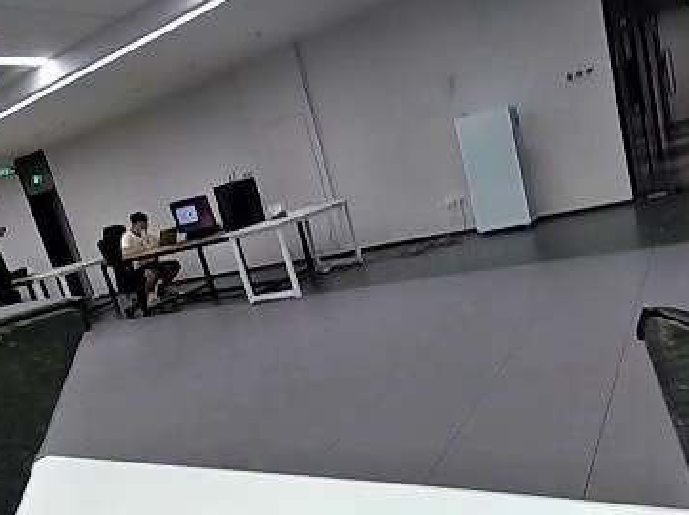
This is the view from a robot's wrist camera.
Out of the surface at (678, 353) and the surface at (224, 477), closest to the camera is the surface at (678, 353).
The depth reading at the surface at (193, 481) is 63.1 cm.
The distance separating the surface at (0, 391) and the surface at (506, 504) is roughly 43.6 cm.
